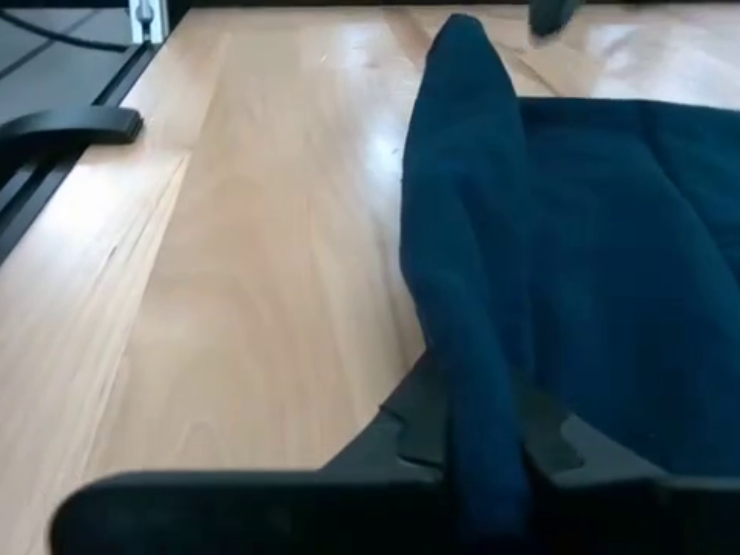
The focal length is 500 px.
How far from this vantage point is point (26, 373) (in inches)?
4.52

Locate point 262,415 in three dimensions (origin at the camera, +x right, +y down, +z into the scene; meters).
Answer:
(-0.022, 0.028, 0.104)

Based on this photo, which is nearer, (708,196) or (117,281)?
(117,281)

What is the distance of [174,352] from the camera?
0.115 metres

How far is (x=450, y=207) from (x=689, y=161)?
12.4 cm

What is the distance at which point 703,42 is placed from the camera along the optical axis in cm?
33.0

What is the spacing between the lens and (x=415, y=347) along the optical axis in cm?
11.5

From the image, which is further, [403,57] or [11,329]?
[403,57]

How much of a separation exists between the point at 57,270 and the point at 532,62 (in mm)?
268

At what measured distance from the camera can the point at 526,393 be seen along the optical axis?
3.10 inches

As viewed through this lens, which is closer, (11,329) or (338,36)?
(11,329)

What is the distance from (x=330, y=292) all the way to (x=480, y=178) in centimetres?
6.2

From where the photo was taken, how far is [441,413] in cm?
7.2

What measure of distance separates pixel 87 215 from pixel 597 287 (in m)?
0.160

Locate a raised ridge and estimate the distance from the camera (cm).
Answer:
(461, 184), 14.8 cm

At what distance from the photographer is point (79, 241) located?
0.157 metres

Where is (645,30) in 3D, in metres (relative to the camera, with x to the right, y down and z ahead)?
(0.206, -0.185, 0.353)

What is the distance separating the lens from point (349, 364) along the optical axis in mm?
113
